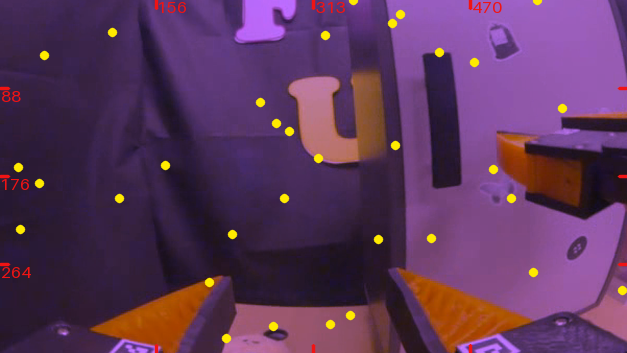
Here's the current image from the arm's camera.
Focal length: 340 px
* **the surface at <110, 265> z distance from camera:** 748 mm
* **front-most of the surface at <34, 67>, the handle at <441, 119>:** the handle at <441, 119>
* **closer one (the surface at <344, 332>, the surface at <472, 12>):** the surface at <472, 12>
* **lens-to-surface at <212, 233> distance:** 920 mm
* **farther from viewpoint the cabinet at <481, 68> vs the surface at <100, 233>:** the surface at <100, 233>
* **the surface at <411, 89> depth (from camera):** 298 mm
